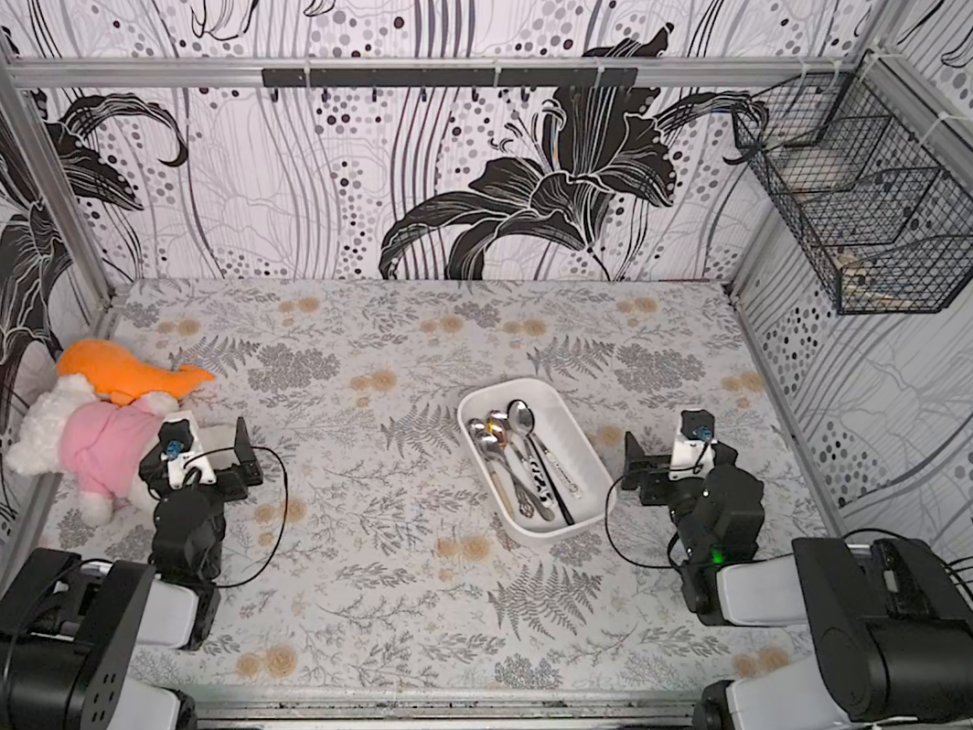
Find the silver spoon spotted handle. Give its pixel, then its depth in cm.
(538, 480), 95.8 cm
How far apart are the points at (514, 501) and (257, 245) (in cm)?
63.1
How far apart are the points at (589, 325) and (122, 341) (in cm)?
82.7
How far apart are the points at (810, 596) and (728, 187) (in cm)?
80.3
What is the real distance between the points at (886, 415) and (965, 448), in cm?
12.8
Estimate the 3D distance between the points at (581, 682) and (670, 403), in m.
0.471
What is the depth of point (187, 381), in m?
1.088
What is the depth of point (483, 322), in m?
1.191
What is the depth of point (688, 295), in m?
1.231
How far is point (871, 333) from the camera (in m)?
0.950
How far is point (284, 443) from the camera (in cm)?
103.2
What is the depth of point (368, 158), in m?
1.075
